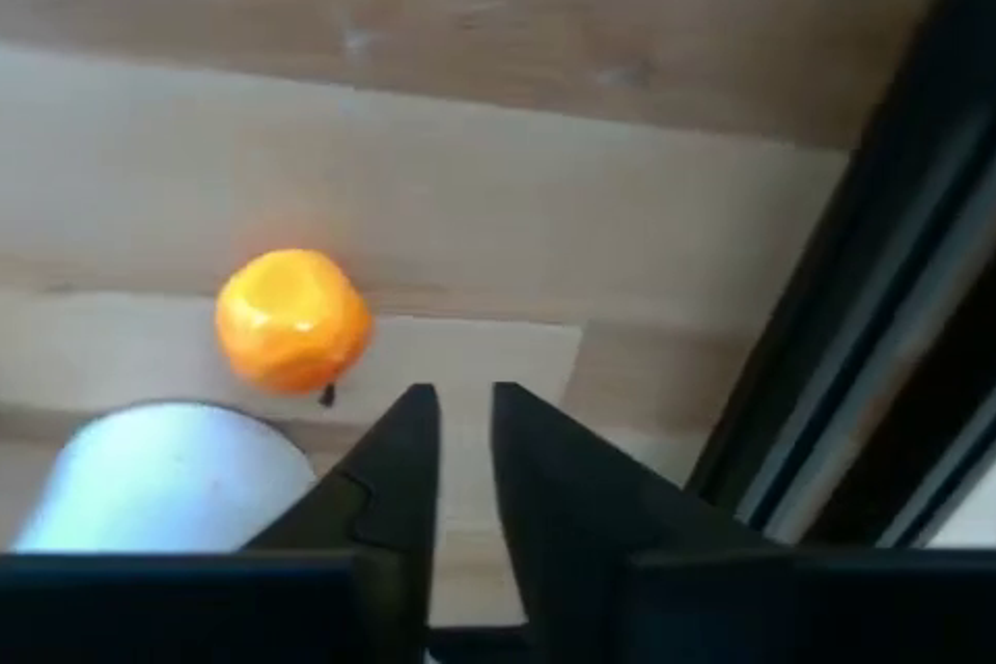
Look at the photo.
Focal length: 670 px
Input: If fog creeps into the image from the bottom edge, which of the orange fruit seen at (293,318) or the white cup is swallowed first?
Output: The white cup
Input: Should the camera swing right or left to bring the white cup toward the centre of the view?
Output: Left
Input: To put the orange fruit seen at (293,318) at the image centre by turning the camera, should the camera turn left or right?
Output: Left
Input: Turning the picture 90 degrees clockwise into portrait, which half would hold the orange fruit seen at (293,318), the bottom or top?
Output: Top
